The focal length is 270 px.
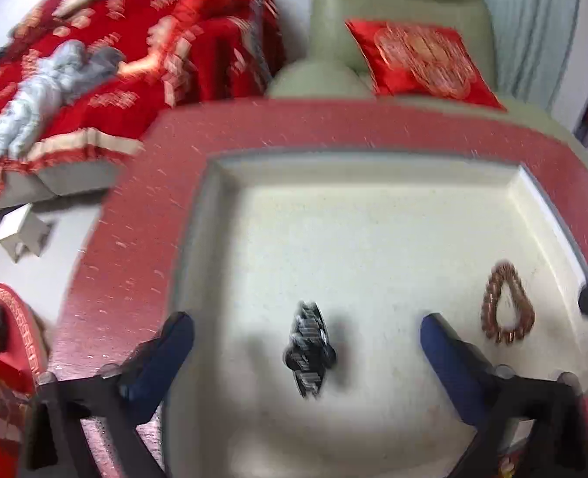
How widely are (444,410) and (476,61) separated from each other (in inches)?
46.08

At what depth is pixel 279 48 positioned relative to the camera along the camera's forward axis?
1.027m

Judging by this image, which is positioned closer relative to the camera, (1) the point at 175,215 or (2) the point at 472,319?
(2) the point at 472,319

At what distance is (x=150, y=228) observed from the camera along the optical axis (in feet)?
0.655

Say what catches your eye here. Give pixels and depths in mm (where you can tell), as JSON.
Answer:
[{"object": "white shallow tray", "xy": [373, 183], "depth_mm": 211}, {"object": "brown spiral hair tie", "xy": [507, 303]}]

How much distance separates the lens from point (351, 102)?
322 millimetres

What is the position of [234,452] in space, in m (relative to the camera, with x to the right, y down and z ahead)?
(-0.032, 0.110, 0.104)

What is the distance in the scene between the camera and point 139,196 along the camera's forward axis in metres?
0.224

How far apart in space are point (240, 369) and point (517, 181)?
293 mm

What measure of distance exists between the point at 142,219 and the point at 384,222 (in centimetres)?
19.8

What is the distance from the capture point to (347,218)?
192 millimetres

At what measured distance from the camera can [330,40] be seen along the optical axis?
0.727 meters

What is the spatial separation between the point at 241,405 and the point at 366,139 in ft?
0.865

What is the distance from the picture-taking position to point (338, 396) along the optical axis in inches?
4.74

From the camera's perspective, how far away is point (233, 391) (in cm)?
12.4

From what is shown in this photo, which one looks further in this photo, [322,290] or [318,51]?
[318,51]

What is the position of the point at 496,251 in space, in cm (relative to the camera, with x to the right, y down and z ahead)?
(16.0, 1.1, 16.9)

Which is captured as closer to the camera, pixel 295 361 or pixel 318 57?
pixel 295 361
